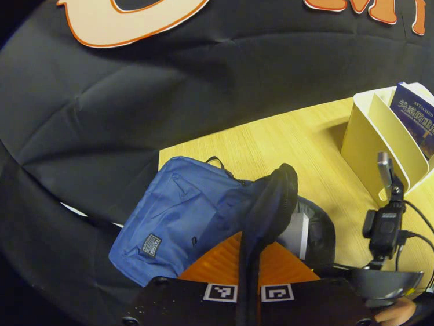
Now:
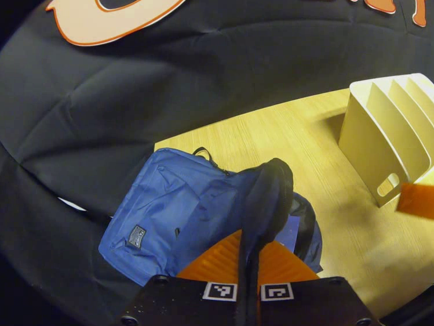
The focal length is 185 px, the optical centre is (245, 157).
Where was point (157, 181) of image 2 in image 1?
[171, 190]
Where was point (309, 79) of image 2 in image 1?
[312, 89]
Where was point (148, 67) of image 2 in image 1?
[159, 74]
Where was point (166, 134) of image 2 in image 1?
[173, 141]
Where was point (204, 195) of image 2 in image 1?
[221, 204]
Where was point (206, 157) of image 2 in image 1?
[218, 166]
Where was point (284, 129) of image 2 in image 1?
[289, 137]
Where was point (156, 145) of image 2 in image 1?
[162, 152]
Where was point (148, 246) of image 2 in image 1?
[163, 254]
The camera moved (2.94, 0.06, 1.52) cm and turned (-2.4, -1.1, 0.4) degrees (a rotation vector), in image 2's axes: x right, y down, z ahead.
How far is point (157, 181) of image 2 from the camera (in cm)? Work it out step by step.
In image 1: (171, 190)
Lens distortion: too large to triangulate
Depth by eye ≈ 34.1 cm
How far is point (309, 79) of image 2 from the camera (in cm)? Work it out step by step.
In image 1: (312, 89)
Lens distortion: too large to triangulate
Depth by eye ≈ 49.7 cm
